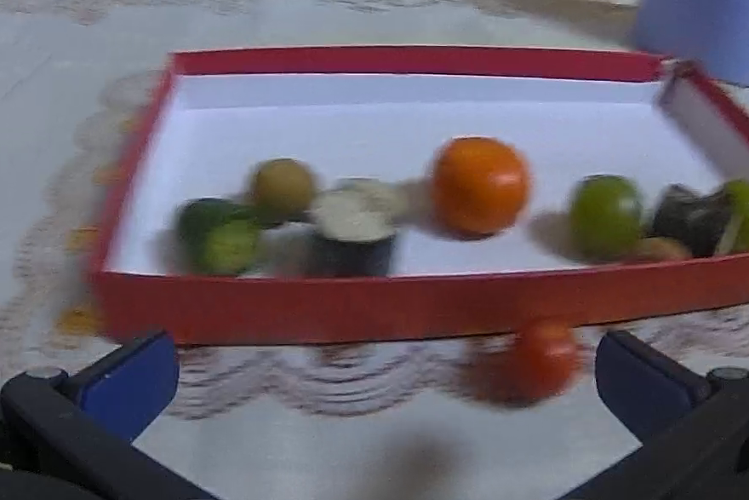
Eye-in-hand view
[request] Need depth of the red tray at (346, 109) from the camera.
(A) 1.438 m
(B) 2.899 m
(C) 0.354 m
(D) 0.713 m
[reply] (C) 0.354 m
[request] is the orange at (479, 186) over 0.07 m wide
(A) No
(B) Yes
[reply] (A) No
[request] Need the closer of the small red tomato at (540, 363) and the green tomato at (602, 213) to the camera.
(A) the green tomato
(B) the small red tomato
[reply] (B) the small red tomato
